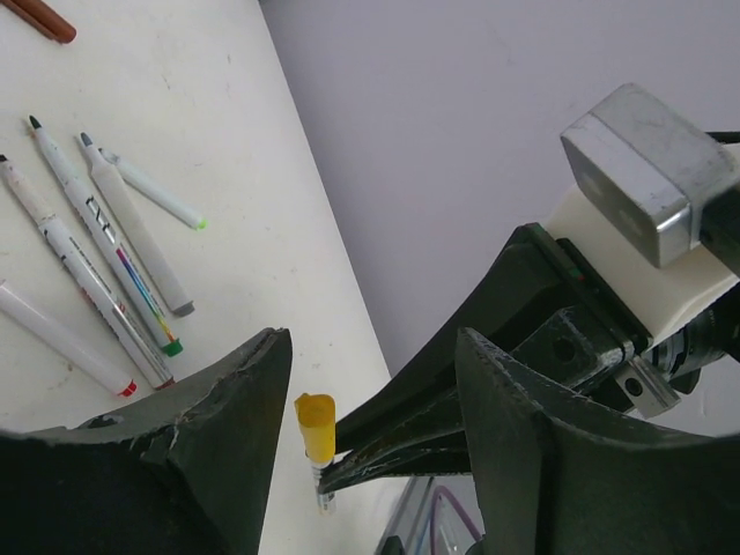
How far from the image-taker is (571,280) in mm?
155

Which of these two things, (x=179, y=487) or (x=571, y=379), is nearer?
(x=179, y=487)

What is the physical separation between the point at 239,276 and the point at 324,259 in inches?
7.32

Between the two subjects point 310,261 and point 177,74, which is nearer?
point 177,74

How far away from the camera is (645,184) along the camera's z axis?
11.4cm

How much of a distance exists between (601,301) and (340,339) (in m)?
0.354

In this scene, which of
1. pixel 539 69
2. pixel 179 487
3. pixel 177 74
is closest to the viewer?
pixel 179 487

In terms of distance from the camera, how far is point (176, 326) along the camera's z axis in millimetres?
263

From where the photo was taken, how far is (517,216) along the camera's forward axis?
589mm

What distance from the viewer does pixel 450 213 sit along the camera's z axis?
2.010 ft

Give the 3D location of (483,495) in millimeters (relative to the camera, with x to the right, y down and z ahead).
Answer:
(27, 50, 106)

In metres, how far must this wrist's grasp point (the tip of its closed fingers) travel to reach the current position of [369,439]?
0.054

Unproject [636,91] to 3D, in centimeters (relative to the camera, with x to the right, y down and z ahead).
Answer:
(7.2, -5.2, 12.2)

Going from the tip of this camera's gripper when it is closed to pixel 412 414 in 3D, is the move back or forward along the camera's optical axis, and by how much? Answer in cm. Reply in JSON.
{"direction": "forward", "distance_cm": 2.7}

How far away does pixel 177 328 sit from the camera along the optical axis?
10.31 inches

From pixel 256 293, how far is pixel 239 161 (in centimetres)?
13.3

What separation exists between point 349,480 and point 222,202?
0.830ft

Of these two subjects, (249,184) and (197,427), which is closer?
(197,427)

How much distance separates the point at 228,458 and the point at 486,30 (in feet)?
2.132

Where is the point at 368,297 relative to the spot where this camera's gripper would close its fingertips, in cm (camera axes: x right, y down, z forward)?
(-0.3, 0.4, 49.3)

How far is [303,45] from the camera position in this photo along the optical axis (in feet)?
2.189

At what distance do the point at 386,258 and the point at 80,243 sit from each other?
1.471 feet

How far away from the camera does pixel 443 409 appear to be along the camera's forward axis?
17.0 cm

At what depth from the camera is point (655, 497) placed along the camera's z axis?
0.153 ft

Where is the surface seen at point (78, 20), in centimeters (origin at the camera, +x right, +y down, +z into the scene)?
(-18.0, -16.1, 27.6)

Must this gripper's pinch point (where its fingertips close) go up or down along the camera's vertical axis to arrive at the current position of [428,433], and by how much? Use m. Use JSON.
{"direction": "down", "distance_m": 0.039}

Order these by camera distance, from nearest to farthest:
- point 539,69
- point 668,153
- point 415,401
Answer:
point 668,153 < point 415,401 < point 539,69
